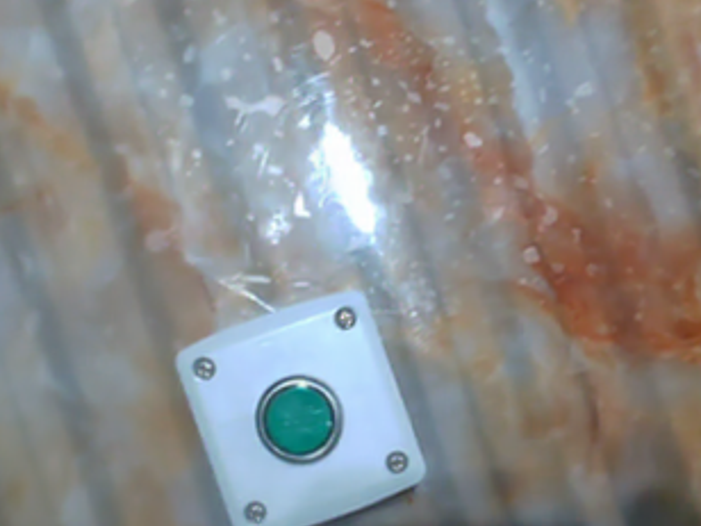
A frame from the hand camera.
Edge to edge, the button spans 2.8 cm.
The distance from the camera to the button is 34.3 cm.
